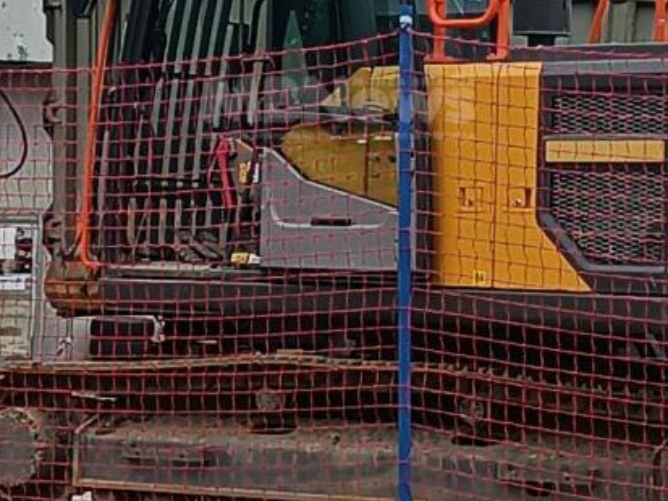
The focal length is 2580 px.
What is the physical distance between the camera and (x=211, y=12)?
12.8 m

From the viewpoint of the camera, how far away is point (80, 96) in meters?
13.8

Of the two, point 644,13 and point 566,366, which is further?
point 644,13

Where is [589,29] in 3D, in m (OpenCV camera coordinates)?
(1.64, -1.41, 16.43)

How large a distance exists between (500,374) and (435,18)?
171 cm

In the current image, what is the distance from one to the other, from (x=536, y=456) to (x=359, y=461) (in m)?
0.91

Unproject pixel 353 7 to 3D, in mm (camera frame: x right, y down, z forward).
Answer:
(91, -1141, 12041)

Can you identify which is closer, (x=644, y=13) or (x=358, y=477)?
(x=358, y=477)

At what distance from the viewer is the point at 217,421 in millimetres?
13030

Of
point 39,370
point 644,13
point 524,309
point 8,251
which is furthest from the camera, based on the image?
point 8,251

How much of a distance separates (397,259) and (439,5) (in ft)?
4.13

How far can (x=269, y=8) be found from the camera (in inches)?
487

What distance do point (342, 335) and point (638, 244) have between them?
183cm

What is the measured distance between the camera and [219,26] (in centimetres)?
1281

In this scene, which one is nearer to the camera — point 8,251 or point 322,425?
point 322,425

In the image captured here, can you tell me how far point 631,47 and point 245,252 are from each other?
2.28 m

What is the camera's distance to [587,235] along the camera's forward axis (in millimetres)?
11307

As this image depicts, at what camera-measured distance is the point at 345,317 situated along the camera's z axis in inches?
484

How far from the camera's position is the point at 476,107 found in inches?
454

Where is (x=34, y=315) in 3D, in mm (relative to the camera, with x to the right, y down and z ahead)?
(-2051, 448, 17714)

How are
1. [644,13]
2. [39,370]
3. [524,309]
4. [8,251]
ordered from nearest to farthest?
[524,309], [39,370], [644,13], [8,251]

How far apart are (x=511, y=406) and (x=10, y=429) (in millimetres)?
2842

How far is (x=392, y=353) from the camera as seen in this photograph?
12428 millimetres
